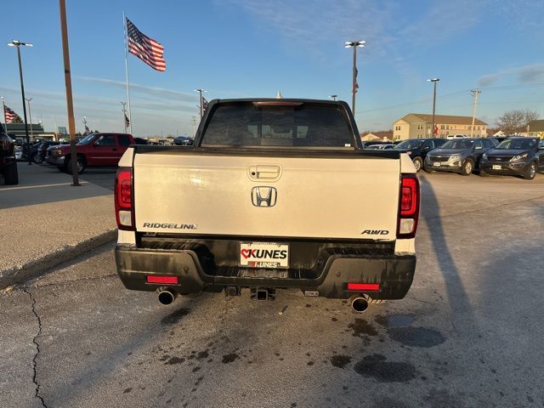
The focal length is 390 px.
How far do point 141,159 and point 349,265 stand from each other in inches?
67.8

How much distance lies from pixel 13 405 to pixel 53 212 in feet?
20.1

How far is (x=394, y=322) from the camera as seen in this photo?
3.65m

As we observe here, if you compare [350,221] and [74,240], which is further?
[74,240]

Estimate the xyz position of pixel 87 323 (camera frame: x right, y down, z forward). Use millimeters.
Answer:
(-1698, 1102, 3580)

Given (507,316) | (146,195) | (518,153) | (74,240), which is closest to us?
(146,195)

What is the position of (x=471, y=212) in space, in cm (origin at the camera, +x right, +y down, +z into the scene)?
(473, 21, 921)

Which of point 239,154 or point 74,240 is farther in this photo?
point 74,240

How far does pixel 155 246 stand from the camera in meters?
3.00

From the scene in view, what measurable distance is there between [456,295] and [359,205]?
2.28 meters

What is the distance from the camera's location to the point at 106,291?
4.35 meters

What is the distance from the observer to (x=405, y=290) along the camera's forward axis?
115 inches

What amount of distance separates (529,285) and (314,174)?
11.3ft

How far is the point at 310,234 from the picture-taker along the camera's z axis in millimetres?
2928

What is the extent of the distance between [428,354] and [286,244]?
1.45 metres

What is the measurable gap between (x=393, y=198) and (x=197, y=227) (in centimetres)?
148

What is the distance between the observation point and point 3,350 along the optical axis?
3.10 m

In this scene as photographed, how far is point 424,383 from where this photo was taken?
2.70 meters

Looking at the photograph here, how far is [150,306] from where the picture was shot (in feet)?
12.9

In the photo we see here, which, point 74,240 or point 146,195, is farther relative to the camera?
point 74,240

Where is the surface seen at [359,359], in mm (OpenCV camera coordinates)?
(680, 1205, 2998)

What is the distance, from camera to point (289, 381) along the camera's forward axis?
8.92 feet

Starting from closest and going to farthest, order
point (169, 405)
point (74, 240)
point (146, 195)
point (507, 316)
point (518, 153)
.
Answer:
point (169, 405) < point (146, 195) < point (507, 316) < point (74, 240) < point (518, 153)
